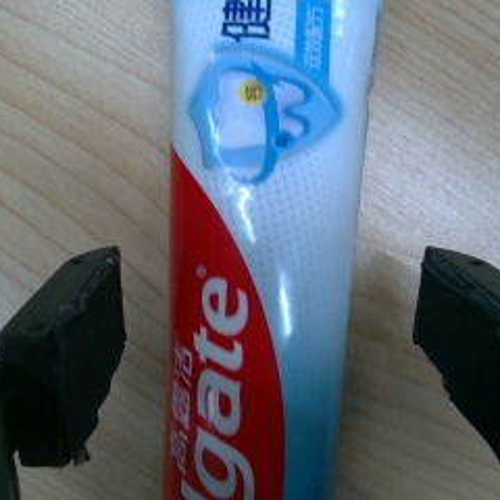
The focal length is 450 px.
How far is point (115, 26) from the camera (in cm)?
12.2
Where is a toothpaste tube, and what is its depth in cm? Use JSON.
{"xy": [271, 57], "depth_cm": 9.4}
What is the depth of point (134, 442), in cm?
12.5
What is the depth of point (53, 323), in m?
0.065
